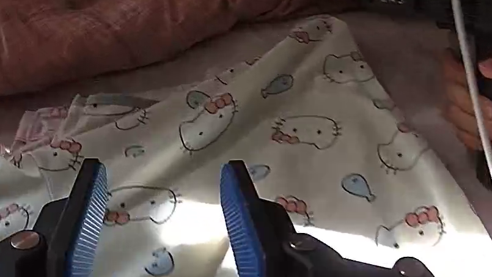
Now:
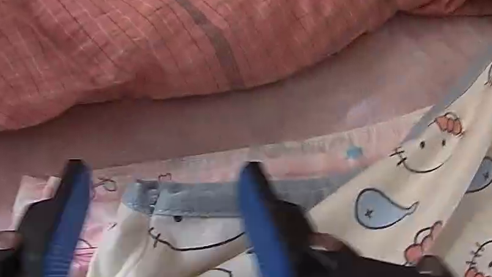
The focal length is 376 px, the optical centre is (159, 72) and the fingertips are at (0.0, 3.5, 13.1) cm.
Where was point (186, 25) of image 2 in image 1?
[101, 29]
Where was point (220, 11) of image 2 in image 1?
[118, 23]
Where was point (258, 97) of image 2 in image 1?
[152, 68]
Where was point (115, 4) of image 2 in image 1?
[68, 24]
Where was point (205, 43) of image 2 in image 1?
[110, 35]
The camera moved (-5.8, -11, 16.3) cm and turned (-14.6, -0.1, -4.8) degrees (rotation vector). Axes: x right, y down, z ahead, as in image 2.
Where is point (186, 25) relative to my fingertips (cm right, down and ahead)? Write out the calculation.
Same point in image 1: (101, 29)
Lens distortion: small
Without the rotation = (101, 29) rotated by (14.6, 0.1, 4.8) degrees = (106, -78)
Parallax in y = -78 - 25 = -103 px
Pixels from centre = -78 - 72 = -150 px
Depth = (focal length * move down - pixels from centre * move ahead) / parallax = (376 * (-11) - (-150) * 16.3) / (-103) = (-4136 - (-2445)) / (-103) = -1691 / (-103) = 16.4 cm
Right of the camera = (x - centre x) * depth / focal length = (186 - 159) * 16.4 / 376 = 1.2 cm
Down from the camera = (y - centre y) * depth / focal length = (25 - 72) * 16.4 / 376 = -2.0 cm
Offset = (right, down, depth) - fingertips = (1.2, -2.0, 16.4) - (0.0, 3.5, 13.1) = (1.2, -5.5, 3.3) cm
Between the fingers? no
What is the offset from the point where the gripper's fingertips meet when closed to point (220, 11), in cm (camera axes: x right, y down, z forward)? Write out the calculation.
Same point in image 1: (118, 23)
Lens distortion: small
Without the rotation = (118, 23) rotated by (14.6, 0.1, 4.8) degrees = (125, -84)
Parallax in x = 125 - 220 = -95 px
Pixels from centre = 125 - 159 = -34 px
Depth = (focal length * move right - pixels from centre * move ahead) / parallax = (376 * (-5.8) - (-34) * 16.3) / (-95) = (-2180.8 - (-554.2)) / (-95) = -1626.6 / (-95) = 17.1 cm
Right of the camera = (x - centre x) * depth / focal length = (220 - 159) * 17.1 / 376 = 2.8 cm
Down from the camera = (y - centre y) * depth / focal length = (11 - 72) * 17.1 / 376 = -2.8 cm
Offset = (right, down, depth) - fingertips = (2.8, -2.8, 17.1) - (0.0, 3.5, 13.1) = (2.8, -6.3, 4.0) cm
Between the fingers? no
